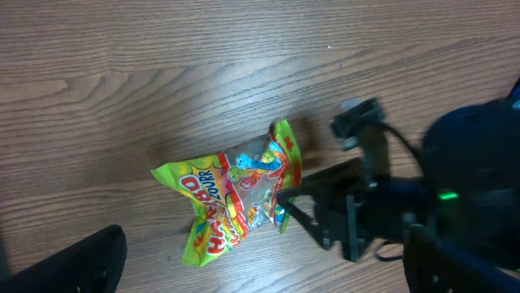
Query: Sideways adjustment for the colourful snack bag @ x=230, y=181, in centimeters? Count right as positive.
Result: -3.3
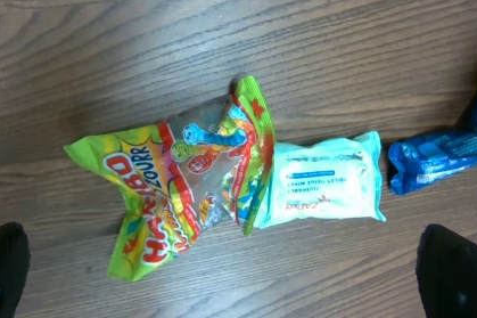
Query: Sideways adjustment for the packet @ x=326, y=182, in centimeters? Positive means right.
Result: 9.8
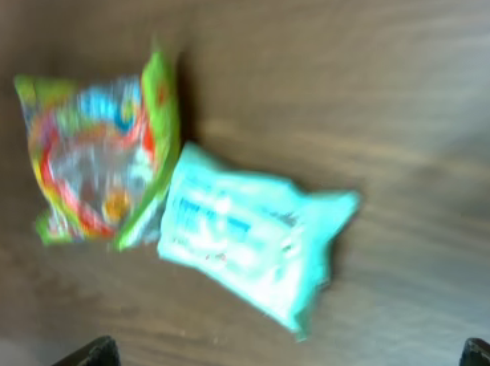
Query: Sideways adjustment for the teal packet @ x=251, y=230, in centimeters? Count right as positive.
Result: -2.1
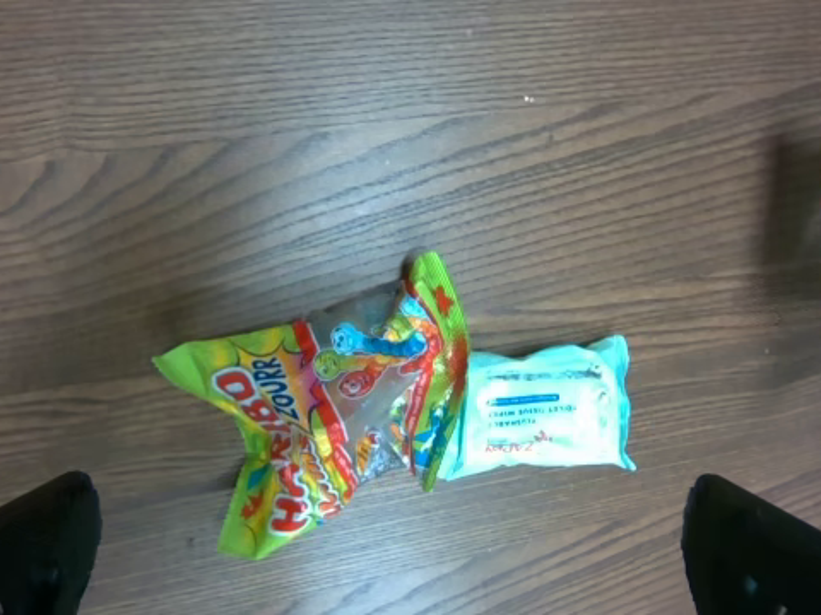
Query: Sideways adjustment for the packet @ x=546, y=409, in centimeters? Positive means right.
Result: 9.8
